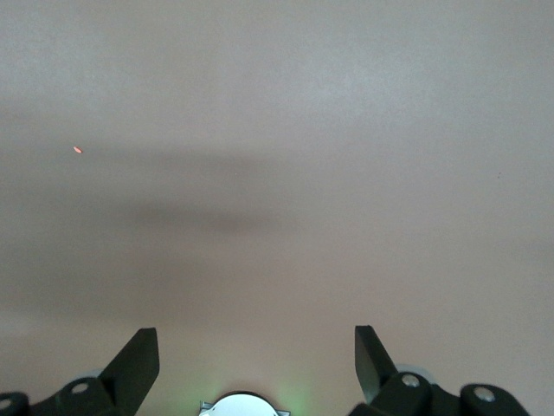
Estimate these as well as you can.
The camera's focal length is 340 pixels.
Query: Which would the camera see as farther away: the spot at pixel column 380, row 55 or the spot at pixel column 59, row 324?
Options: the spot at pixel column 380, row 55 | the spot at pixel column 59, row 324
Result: the spot at pixel column 59, row 324
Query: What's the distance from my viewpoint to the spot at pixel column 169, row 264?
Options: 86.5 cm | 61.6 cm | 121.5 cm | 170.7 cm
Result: 61.6 cm
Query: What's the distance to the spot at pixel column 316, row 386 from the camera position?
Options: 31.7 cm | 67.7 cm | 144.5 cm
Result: 67.7 cm
